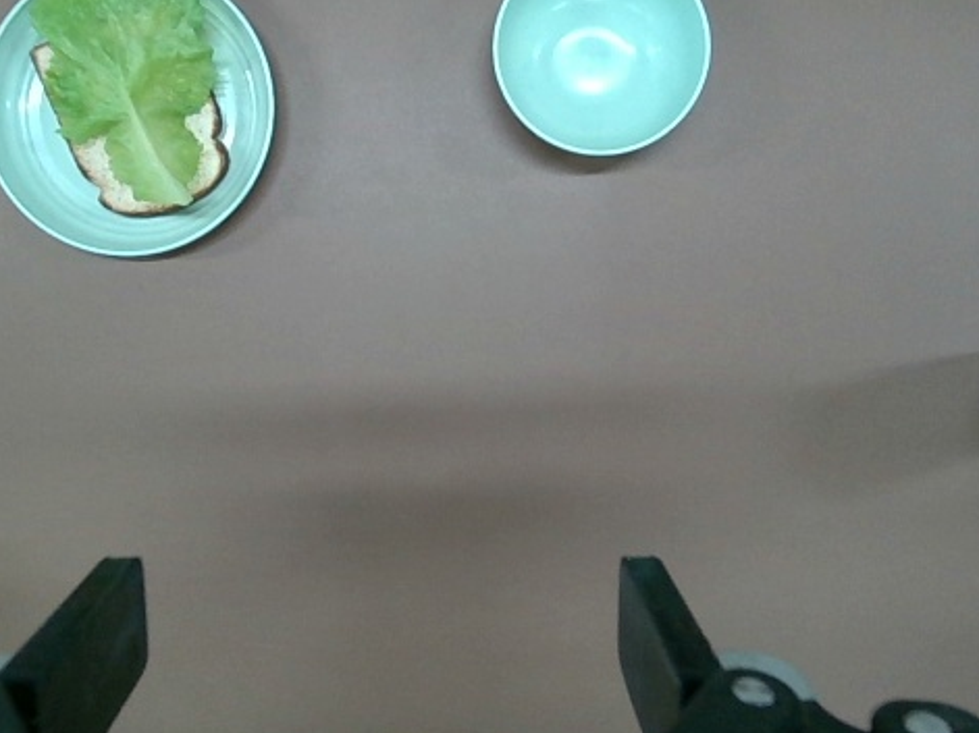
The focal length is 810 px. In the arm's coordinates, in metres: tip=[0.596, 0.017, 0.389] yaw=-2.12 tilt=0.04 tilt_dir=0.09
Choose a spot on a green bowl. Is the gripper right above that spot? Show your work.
Green bowl: pixel (601, 34)
Where the gripper would land: (433, 327)
Offset right in the picture: about 0.115 m
Offset up in the picture: about 0.195 m
Picture right, in the arm's axes = (cos(yaw), sin(yaw)) = (cos(-2.12), sin(-2.12)) = (-0.522, -0.853)
Picture up, in the arm's axes = (-sin(yaw), cos(yaw)) = (0.853, -0.522)
Move = offset right * picture right + offset up * picture up = 0.115 * (-0.522, -0.853) + 0.195 * (0.853, -0.522) = (0.106, -0.200) m
New position = tip + move = (0.596, 0.017) + (0.106, -0.200) = (0.702, -0.183) m
Length of the move = sqrt(0.106^2 + (-0.200)^2) = 0.226 m
Lined up (within 0.02 m)? 0.226 >= 0.02, so no
